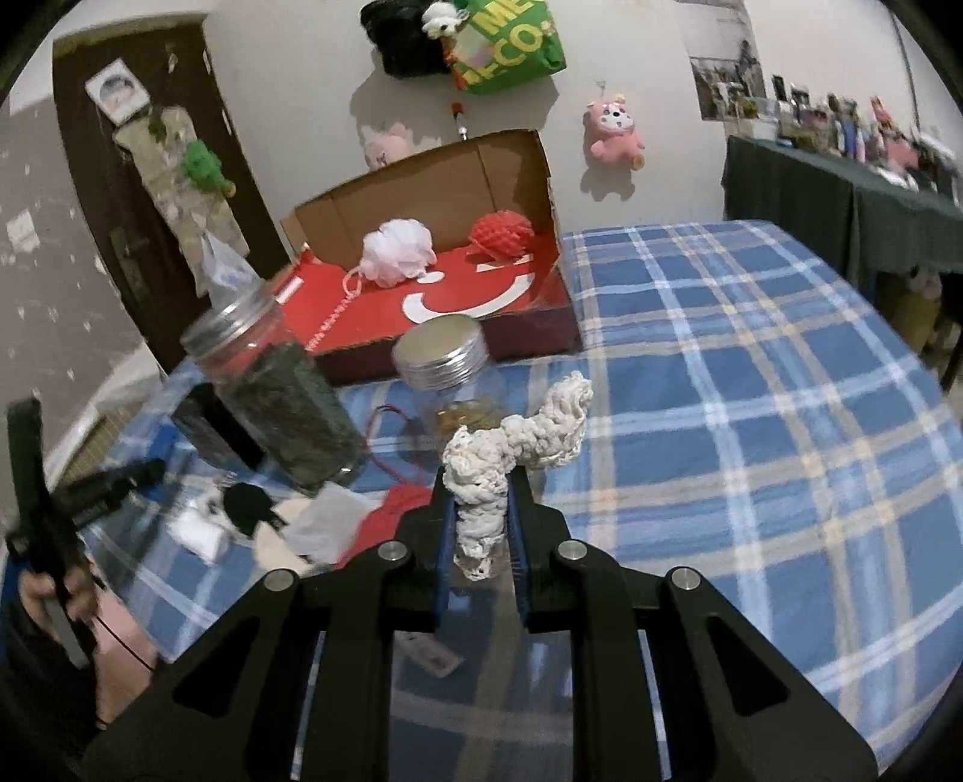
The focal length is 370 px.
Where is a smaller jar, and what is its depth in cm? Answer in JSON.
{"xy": [443, 357], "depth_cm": 14.8}
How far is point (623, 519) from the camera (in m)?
0.15
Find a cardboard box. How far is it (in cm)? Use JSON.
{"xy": [449, 186], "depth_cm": 41.2}
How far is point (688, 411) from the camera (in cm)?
18.0
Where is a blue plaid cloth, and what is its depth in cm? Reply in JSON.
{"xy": [770, 444], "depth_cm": 14.4}
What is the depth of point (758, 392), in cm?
16.9
